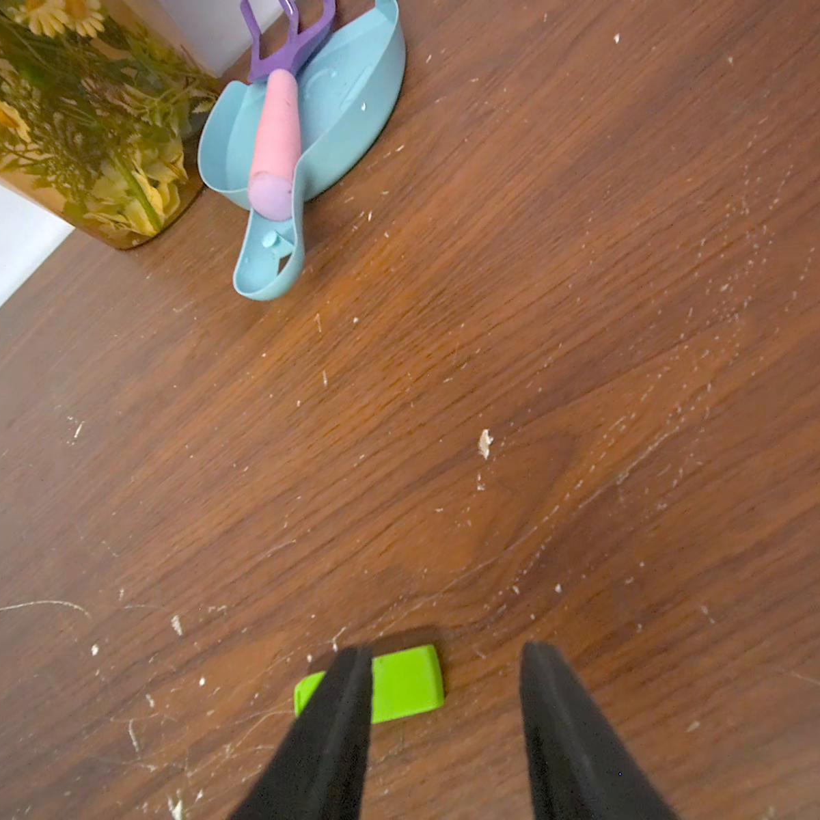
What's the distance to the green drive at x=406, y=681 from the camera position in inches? 6.2 inches
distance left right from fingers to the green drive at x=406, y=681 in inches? 0.3 inches left
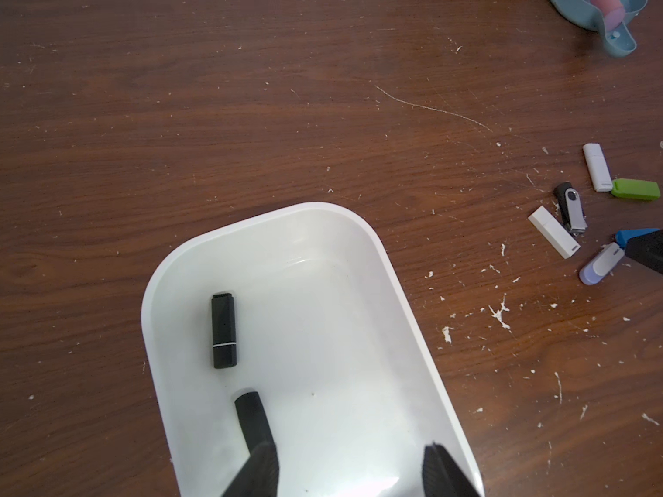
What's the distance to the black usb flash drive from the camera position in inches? 9.4 inches
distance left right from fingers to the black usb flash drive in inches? 4.1 inches left
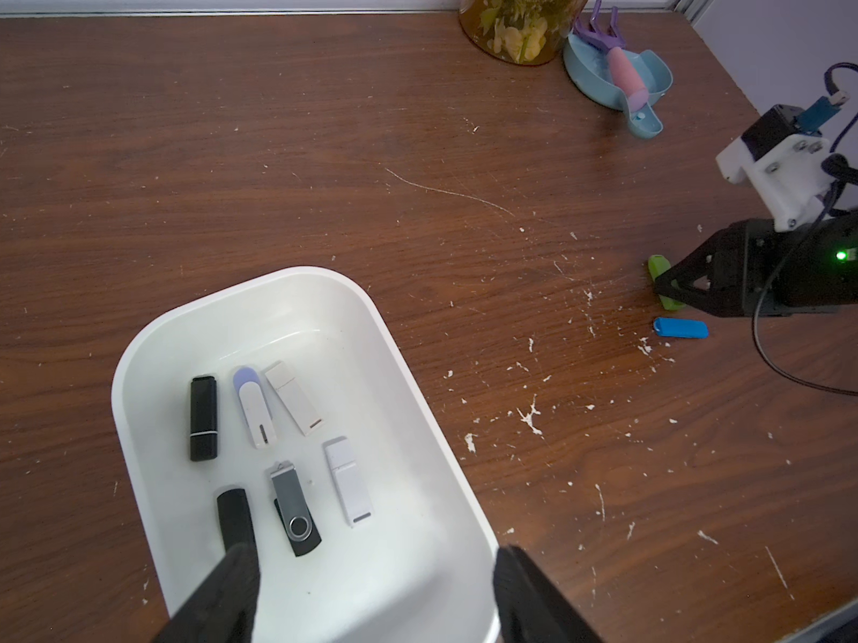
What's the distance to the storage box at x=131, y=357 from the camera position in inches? 8.2 inches
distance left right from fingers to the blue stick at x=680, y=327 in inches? 11.9 inches right
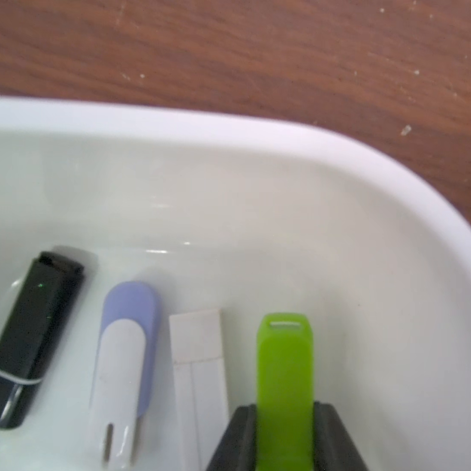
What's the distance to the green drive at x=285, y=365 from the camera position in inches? 3.3 inches
